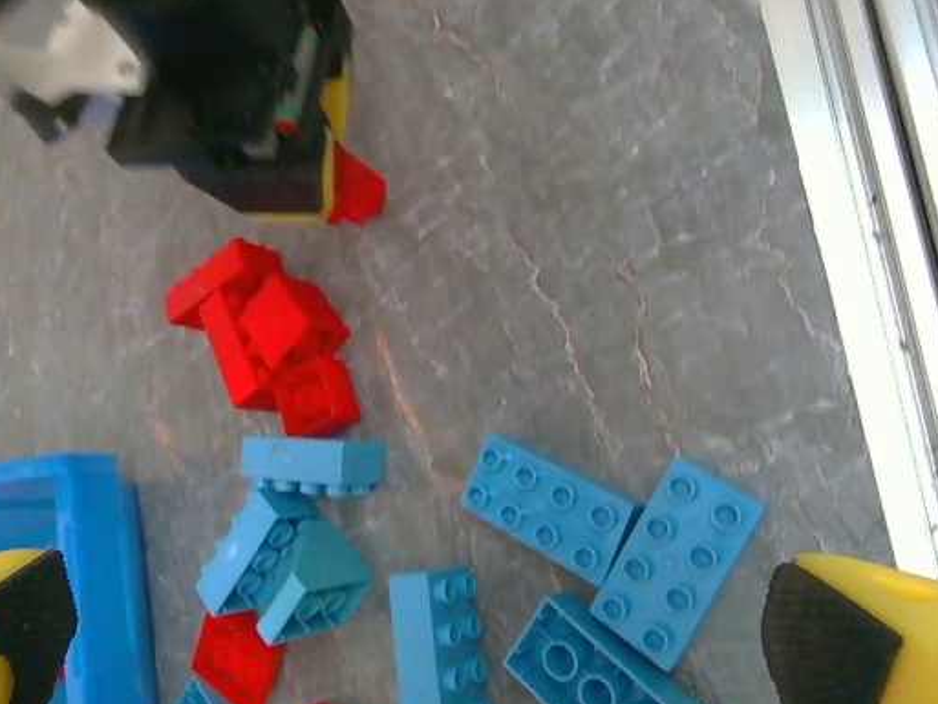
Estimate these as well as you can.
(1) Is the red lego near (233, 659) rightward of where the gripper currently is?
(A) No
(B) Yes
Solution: A
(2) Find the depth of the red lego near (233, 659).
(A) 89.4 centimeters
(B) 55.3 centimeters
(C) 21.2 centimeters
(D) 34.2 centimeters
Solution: D
